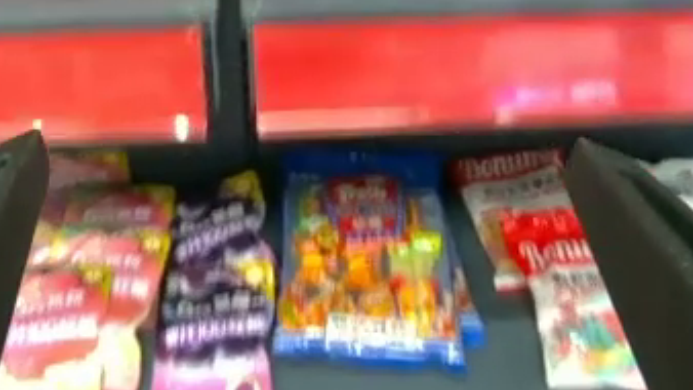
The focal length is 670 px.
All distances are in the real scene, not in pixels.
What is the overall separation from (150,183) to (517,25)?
0.51 metres

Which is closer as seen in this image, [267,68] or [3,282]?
[3,282]

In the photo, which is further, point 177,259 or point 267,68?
point 177,259

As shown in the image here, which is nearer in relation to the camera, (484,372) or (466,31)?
(466,31)

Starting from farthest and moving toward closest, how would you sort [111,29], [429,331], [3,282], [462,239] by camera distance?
[462,239] > [429,331] > [111,29] > [3,282]

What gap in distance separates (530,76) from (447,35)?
0.116 feet

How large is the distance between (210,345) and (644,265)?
1.670 feet

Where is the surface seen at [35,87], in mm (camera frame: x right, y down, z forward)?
(-117, -41, 241)

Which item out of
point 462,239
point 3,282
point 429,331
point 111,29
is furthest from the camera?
point 462,239

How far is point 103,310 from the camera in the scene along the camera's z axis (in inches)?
22.69

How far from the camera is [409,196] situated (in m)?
0.66

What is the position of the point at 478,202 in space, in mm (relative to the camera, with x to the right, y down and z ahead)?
(128, 7, 689)

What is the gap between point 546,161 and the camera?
721 mm

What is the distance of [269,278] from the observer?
60.6 centimetres

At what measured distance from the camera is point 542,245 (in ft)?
2.11

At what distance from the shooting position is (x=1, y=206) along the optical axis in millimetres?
98

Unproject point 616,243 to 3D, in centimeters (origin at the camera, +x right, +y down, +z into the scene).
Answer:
(4.2, 0.8, 11.2)

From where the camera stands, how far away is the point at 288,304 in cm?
57.6

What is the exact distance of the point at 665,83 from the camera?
0.27 meters

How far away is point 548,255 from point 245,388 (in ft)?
0.97

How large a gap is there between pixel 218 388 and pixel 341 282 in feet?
0.45

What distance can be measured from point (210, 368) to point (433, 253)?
8.78 inches

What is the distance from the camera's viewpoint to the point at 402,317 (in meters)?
0.58
